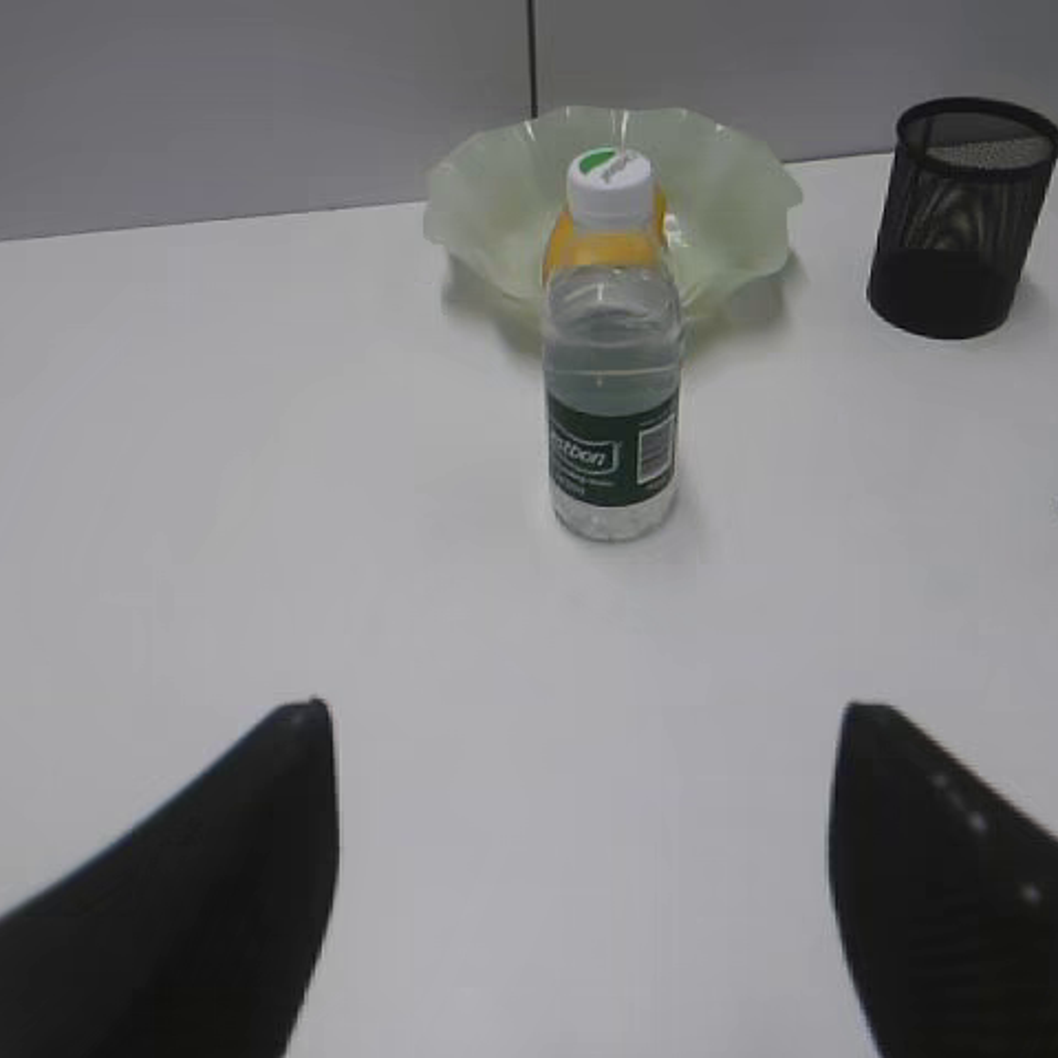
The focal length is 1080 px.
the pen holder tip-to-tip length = 12.8 cm
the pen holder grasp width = 7.6 cm
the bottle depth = 42.9 cm
